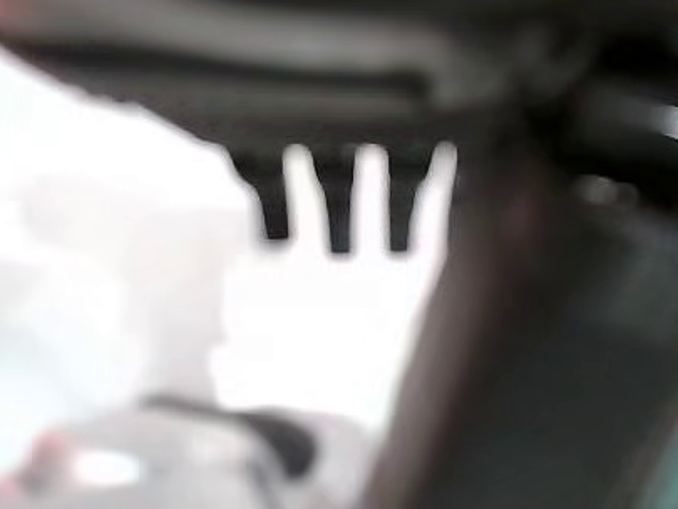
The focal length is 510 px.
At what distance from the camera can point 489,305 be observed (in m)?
0.048

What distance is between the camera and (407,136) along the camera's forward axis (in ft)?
0.201

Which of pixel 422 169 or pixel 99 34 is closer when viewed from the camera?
pixel 99 34

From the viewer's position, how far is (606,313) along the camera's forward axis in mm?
42

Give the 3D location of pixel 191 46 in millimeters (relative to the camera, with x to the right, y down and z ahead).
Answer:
(-12, -17, 45)

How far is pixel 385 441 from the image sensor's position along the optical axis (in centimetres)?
7.6

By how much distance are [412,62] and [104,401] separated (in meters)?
0.488

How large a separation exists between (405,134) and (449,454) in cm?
3.8

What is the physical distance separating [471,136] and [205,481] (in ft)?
0.432

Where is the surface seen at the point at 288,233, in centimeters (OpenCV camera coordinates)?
(-1.6, -0.6, 17.1)

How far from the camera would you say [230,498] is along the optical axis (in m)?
0.145

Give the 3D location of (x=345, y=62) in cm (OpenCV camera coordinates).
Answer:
(0.1, -1.7, 4.7)

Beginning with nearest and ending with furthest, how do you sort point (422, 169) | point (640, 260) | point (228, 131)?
point (640, 260)
point (228, 131)
point (422, 169)

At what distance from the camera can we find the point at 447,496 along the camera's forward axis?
0.200 feet

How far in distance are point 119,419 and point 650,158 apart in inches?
8.61

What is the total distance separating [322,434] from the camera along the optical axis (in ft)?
1.589

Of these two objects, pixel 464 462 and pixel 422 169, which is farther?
pixel 422 169

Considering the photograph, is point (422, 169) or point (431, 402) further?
point (422, 169)

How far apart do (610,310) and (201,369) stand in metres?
0.467

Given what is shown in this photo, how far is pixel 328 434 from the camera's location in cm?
48.7

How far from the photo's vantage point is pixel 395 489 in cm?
6.5

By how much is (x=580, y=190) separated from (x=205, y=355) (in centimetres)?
46.7

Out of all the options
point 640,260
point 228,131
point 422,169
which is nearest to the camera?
point 640,260
